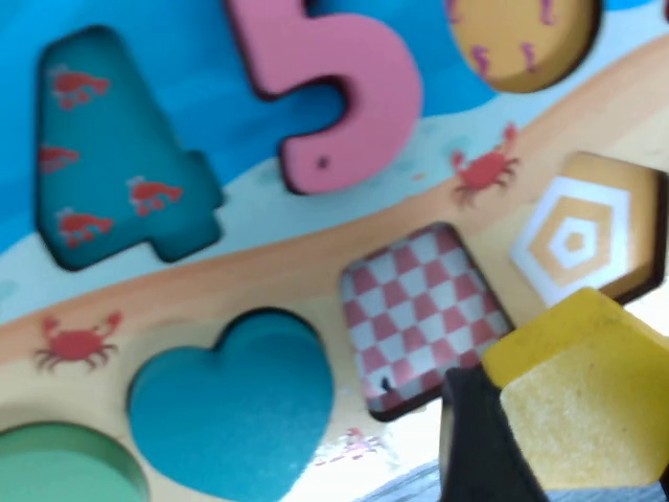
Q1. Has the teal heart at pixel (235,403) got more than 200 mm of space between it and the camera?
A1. no

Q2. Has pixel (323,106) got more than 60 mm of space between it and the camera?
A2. yes

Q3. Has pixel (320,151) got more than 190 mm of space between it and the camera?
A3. no

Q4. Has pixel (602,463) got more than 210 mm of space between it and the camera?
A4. no

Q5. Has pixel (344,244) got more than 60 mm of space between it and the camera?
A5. yes

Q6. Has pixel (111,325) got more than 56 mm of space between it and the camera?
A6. yes

